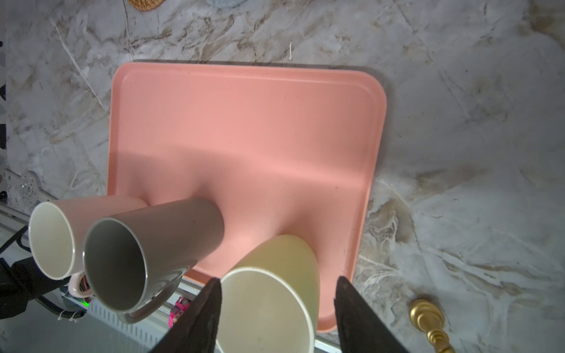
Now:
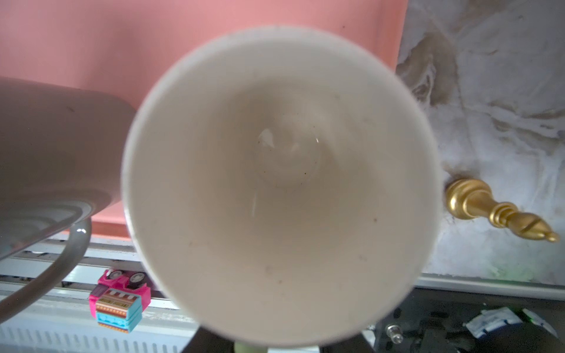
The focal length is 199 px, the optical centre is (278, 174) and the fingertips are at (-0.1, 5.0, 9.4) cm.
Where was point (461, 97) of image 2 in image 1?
[418, 241]
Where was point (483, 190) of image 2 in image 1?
[434, 314]
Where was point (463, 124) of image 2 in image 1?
[421, 259]
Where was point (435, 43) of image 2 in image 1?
[397, 205]
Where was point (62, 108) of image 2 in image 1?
[188, 221]
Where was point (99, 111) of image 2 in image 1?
[202, 217]
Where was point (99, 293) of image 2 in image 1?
[175, 312]
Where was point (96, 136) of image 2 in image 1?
[199, 232]
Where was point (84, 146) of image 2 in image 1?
[193, 239]
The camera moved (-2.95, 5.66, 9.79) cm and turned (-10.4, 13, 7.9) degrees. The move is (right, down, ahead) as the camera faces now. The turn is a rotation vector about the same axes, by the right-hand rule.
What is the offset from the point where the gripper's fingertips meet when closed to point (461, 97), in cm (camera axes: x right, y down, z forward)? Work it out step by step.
In image 1: (418, 241)
Lens distortion: small
Without the rotation = (418, 241) rotated by (10.4, -13, -7.9) degrees = (360, 183)
Parallax in x = 360 - 461 = -101 px
Pixels from centre = 360 - 278 = 82 px
Depth = (focal length * move right - pixels from centre * move ahead) / parallax = (199 * (-2.95) - 82 * 9.79) / (-101) = (-587.05 - 802.78) / (-101) = -1389.83 / (-101) = 13.8 cm
Right of the camera: about 12.8 cm
Down from the camera: about -5.1 cm
From the fingertips = (right, down, depth) - fingertips = (12.8, -5.1, 13.8) - (-0.1, 5.0, 9.4) = (12.9, -10.1, 4.4) cm
Would closing now pinch that exact spot? no
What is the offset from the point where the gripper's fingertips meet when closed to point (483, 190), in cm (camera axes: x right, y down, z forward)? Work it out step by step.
In image 1: (434, 314)
Lens distortion: small
Without the rotation = (434, 314) rotated by (10.4, -13, -7.9) degrees = (373, 237)
Parallax in x = 373 - 483 = -110 px
Pixels from centre = 373 - 278 = 95 px
Depth = (focal length * move right - pixels from centre * move ahead) / parallax = (199 * (-2.95) - 95 * 9.79) / (-110) = (-587.05 - 930.05) / (-110) = -1517.1 / (-110) = 13.8 cm
Right of the camera = (x - centre x) * depth / focal length = (483 - 278) * 13.8 / 199 = 14.2 cm
Down from the camera = (y - centre y) * depth / focal length = (190 - 174) * 13.8 / 199 = 1.1 cm
From the fingertips = (right, down, depth) - fingertips = (14.2, 1.1, 13.8) - (-0.1, 5.0, 9.4) = (14.3, -3.9, 4.4) cm
Would closing now pinch that exact spot? no
